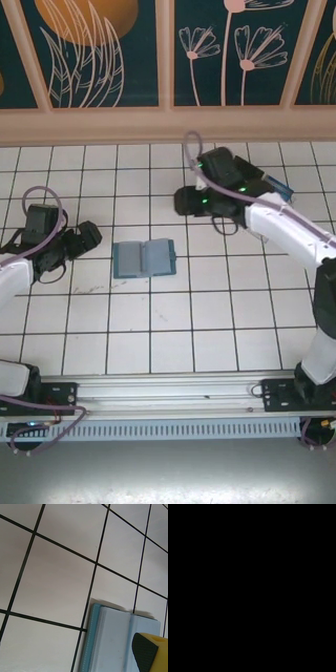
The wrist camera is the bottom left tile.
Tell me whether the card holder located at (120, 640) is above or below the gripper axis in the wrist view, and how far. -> 3.5 in down
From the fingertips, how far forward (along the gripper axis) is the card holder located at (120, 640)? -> 3.2 in
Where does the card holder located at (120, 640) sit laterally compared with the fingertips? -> 3.3 in right
